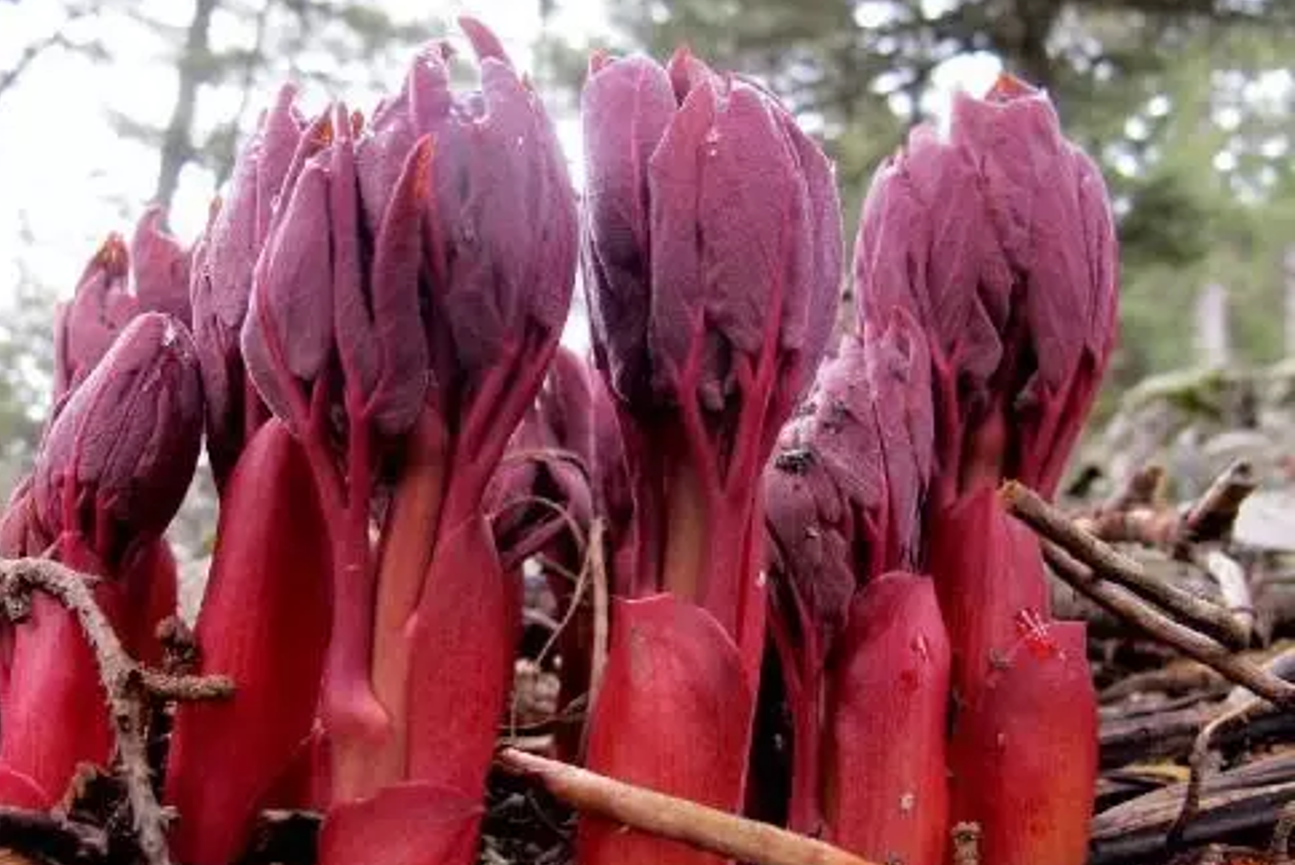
Where along the depth axis is the point at (1018, 451), counting from the camera, in cm? Digits only.

27.3

Camera-to-thin stick at (113, 681) range, in cm? Digits only.

21.6

The unfurled purple bud at (996, 285) — depth, in cm? Digits only.

26.6

